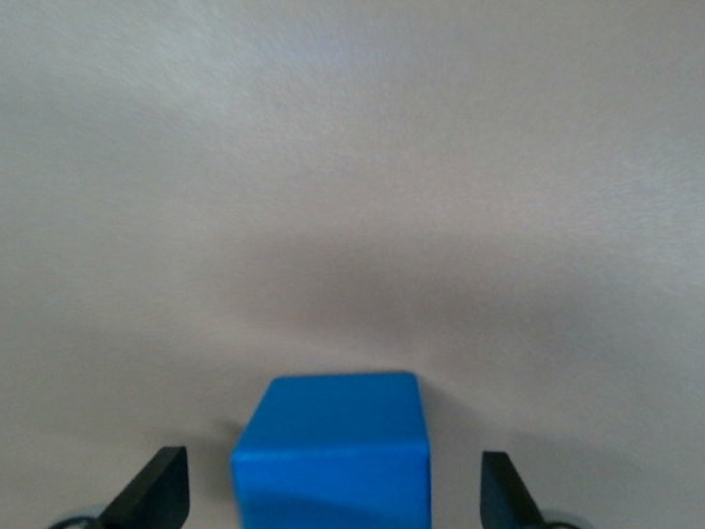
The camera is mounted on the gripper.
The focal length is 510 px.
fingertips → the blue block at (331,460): 3.9 cm
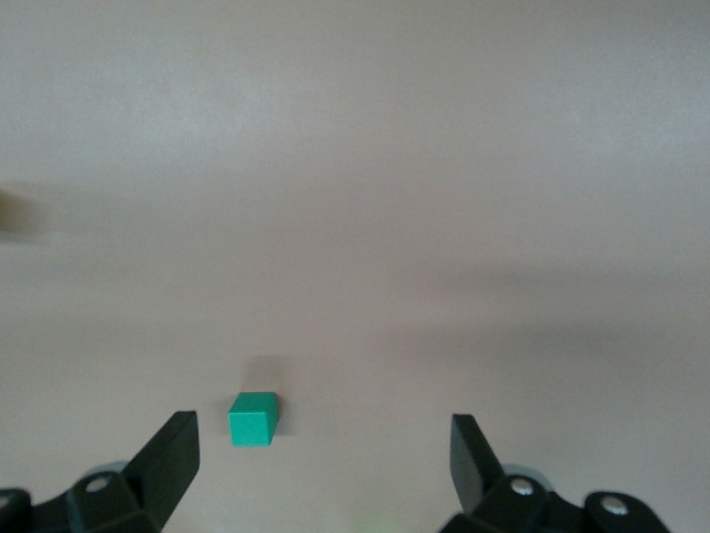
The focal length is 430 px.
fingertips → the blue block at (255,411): 40.1 cm
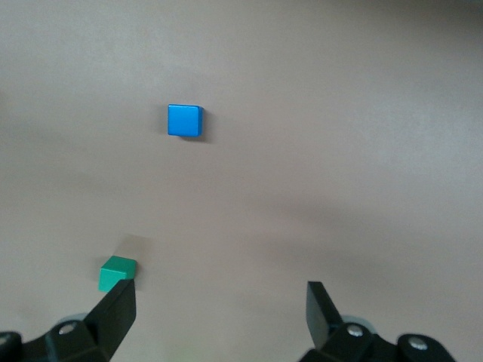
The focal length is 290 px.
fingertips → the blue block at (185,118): 36.6 cm
